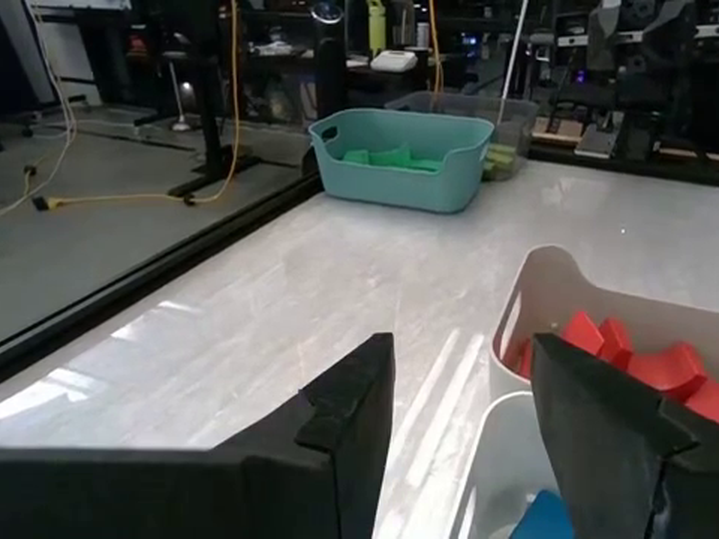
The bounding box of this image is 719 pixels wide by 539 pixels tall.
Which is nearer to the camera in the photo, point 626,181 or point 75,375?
point 75,375

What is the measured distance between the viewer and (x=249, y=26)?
112.06 inches

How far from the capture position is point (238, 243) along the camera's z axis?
51.3cm

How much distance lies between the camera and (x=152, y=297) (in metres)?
0.430

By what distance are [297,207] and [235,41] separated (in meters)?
2.320

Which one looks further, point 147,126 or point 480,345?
point 147,126

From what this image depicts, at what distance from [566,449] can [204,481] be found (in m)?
0.069

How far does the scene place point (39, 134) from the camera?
4.557 meters

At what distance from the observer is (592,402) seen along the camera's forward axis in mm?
72

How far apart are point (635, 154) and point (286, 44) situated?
2.575 m

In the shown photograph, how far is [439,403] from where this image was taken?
12.09 inches

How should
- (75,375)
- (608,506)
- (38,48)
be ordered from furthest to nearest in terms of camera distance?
(38,48), (75,375), (608,506)

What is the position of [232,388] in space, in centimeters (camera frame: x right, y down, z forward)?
(-8.3, 7.9, 33.1)

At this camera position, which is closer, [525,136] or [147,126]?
[525,136]

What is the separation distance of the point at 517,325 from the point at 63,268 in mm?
2712

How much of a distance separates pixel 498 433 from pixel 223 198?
3255 mm

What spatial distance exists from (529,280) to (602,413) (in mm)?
253

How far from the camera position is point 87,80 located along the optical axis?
4484 millimetres

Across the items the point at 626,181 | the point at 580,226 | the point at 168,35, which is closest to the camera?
the point at 580,226

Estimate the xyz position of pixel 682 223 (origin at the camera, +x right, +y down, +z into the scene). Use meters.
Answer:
(0.376, -0.054, 0.528)

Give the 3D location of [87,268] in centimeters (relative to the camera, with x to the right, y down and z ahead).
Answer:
(-132.9, -0.3, 252.1)

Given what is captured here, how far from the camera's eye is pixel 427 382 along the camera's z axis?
0.324m

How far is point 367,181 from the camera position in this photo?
0.578 metres
